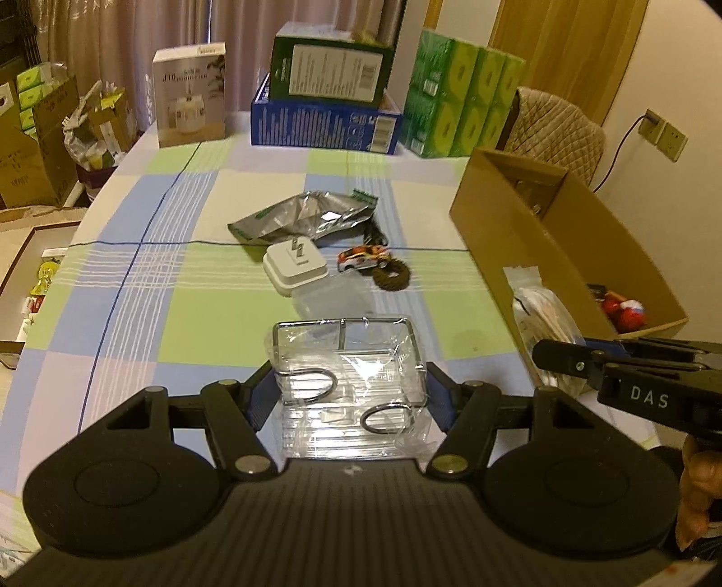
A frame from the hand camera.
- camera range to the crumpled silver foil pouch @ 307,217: 41.6 cm.
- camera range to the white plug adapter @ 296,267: 36.5 cm.
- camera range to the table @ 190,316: 32.8 cm.
